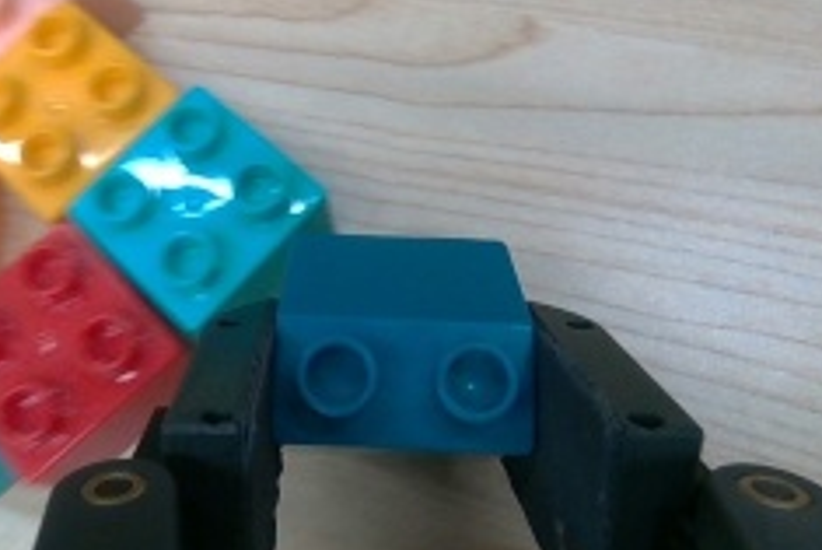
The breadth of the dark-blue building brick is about 3 cm.
